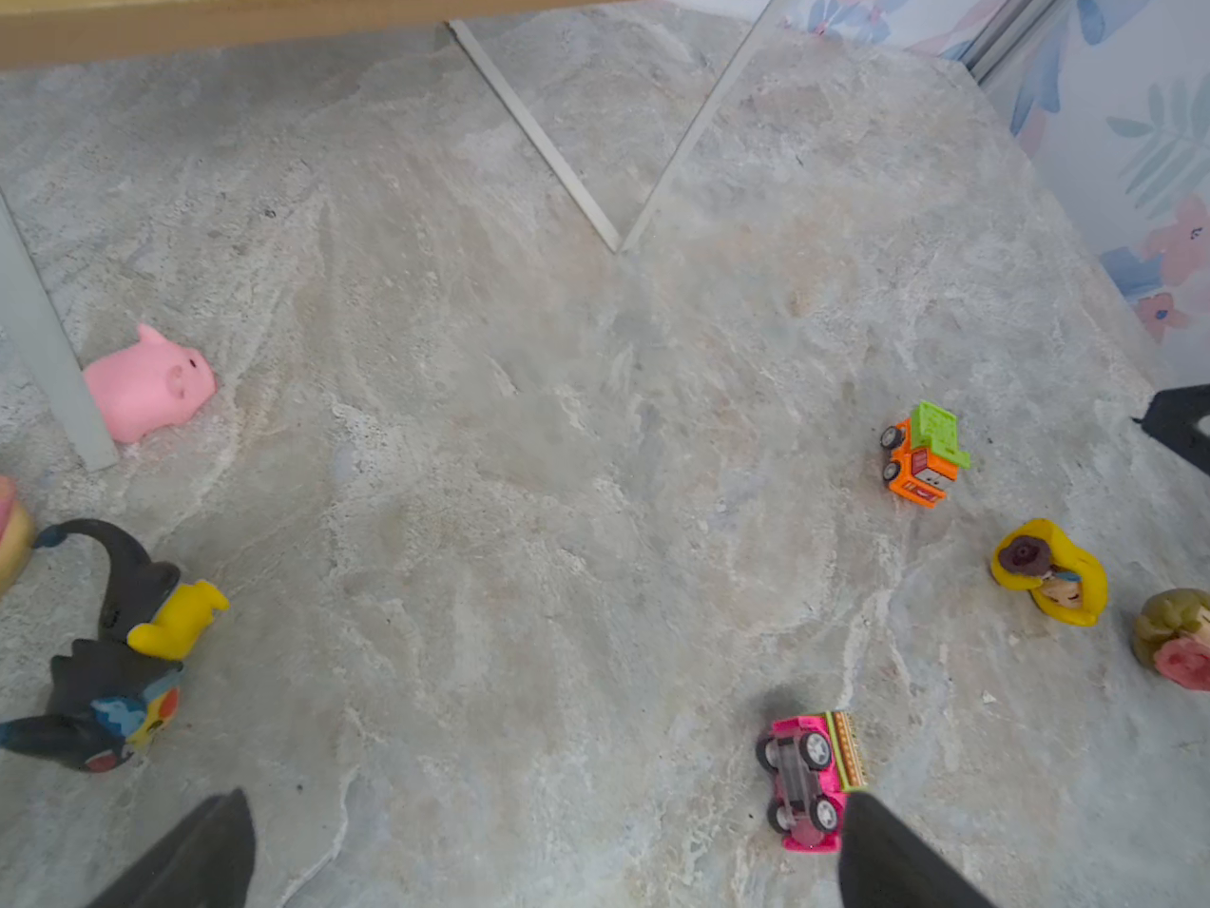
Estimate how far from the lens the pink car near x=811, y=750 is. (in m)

That's 0.255 m.

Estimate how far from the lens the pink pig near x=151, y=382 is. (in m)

That's 0.240 m.

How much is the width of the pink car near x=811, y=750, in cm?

My estimate is 3.5 cm.

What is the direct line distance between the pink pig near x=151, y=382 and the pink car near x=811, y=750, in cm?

I get 28.8 cm.

